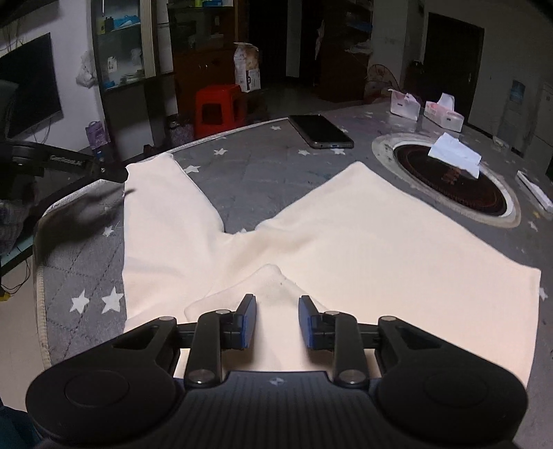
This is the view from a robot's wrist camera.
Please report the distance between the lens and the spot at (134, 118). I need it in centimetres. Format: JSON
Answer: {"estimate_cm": 153.6}
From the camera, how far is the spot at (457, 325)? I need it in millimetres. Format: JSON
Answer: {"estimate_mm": 155}
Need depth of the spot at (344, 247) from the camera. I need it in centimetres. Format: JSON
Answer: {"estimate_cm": 21.5}
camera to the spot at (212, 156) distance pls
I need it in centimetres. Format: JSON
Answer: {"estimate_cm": 36.1}
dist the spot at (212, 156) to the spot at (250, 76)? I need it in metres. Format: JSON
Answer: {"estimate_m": 1.981}
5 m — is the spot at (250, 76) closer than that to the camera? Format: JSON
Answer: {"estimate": true}
